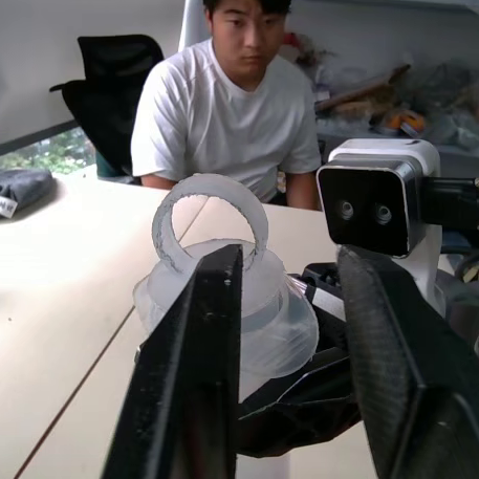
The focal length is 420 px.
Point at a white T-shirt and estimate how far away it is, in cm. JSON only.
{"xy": [230, 112], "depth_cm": 97.2}
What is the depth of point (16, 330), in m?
0.396
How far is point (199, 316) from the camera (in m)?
0.069
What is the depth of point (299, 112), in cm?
105.1
